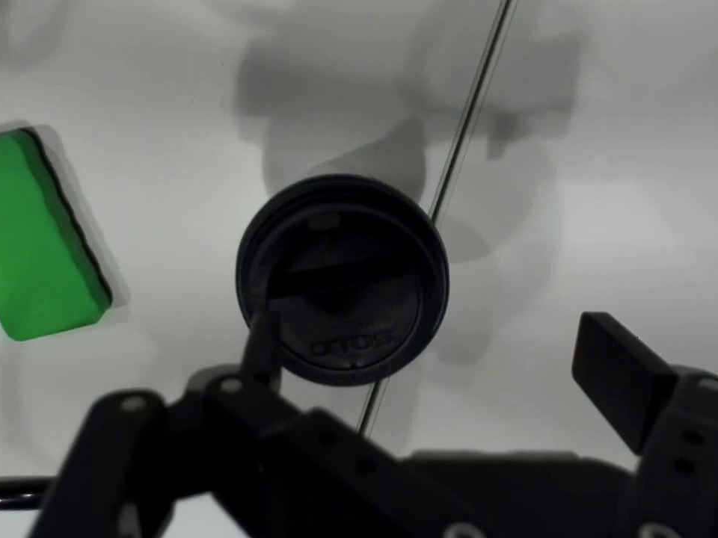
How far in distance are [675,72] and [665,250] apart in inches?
3.75

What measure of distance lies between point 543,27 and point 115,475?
26.2cm

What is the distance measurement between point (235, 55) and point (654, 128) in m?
0.211

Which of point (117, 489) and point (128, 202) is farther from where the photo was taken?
point (128, 202)

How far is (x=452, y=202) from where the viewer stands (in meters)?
0.295

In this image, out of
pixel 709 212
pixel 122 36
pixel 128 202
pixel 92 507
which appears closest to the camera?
pixel 92 507

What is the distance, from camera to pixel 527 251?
12.21 inches

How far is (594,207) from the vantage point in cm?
30.3

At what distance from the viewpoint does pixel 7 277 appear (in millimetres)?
270

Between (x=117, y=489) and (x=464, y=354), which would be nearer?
(x=117, y=489)

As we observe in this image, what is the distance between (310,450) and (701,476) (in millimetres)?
60

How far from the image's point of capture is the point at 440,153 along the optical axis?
284 mm

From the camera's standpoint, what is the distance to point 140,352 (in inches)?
12.48

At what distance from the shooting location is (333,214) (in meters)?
0.179

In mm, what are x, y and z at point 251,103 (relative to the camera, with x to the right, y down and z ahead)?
(-53, -81, 266)

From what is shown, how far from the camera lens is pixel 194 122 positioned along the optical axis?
0.267 metres

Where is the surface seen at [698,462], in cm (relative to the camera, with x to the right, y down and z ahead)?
(5.3, 3.0, 9.0)

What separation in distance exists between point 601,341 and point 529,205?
0.528 feet

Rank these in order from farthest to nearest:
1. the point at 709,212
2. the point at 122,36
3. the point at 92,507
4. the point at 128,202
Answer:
the point at 709,212 → the point at 128,202 → the point at 122,36 → the point at 92,507

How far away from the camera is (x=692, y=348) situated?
13.58 inches

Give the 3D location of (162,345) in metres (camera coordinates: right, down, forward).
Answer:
(-0.116, 0.045, 0.316)

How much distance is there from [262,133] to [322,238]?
11.2 centimetres
